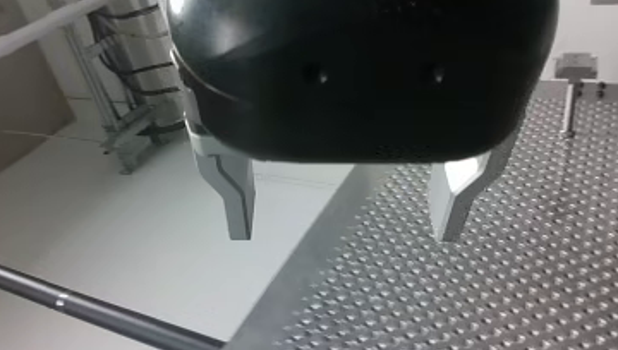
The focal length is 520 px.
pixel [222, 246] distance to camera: 173.5 cm
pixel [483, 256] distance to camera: 54.4 cm
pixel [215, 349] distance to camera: 53.6 cm
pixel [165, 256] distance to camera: 174.9 cm
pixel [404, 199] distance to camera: 64.7 cm
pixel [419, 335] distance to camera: 47.5 cm
